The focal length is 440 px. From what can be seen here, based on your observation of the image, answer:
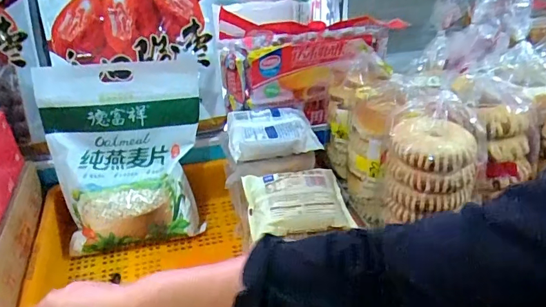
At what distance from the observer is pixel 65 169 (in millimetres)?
796

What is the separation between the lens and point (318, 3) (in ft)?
3.432

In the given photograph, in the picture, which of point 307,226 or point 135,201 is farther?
point 135,201

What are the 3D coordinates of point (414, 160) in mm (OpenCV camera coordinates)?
(182, 9, 583)

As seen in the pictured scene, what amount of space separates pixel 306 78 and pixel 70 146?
45.5cm

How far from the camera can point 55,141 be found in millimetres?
794

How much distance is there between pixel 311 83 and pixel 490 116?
1.070 ft

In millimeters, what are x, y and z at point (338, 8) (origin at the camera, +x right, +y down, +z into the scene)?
(147, -328, 1019)

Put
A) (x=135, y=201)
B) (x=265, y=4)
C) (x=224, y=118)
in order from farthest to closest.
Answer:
(x=265, y=4)
(x=224, y=118)
(x=135, y=201)

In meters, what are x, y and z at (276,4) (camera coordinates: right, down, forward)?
(0.006, -0.336, 1.012)

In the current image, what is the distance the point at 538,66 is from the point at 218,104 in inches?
21.46

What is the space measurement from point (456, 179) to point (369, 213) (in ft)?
0.576

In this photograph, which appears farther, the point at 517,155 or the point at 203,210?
the point at 203,210

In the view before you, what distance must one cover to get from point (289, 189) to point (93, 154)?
373 mm

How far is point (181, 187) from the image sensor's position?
81.9 centimetres

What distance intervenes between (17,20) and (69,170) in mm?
276

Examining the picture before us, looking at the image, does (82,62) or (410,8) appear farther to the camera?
(410,8)

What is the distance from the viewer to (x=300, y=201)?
69.2cm

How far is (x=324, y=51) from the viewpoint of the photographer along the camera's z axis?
803mm

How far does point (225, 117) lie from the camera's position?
0.861m

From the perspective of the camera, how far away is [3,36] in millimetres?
755

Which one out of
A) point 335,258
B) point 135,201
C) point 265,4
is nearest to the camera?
point 335,258

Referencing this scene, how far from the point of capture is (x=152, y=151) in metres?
0.820
